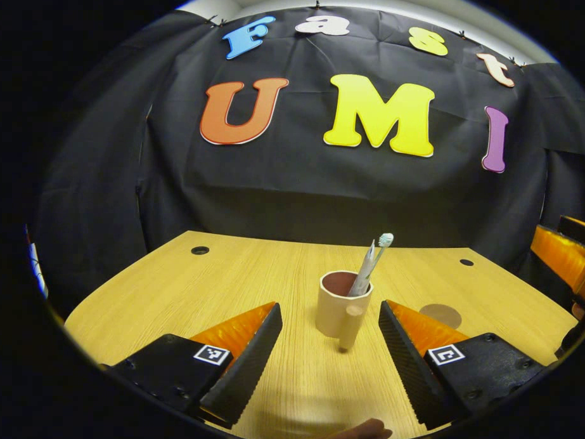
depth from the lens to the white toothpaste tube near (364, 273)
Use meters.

0.228 meters

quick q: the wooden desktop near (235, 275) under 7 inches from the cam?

No

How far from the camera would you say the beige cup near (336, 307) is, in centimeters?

22.9 centimeters

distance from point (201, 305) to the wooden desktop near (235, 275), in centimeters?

12.6 centimeters

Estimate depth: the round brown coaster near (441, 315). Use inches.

10.0 inches

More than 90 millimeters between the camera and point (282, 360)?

Yes

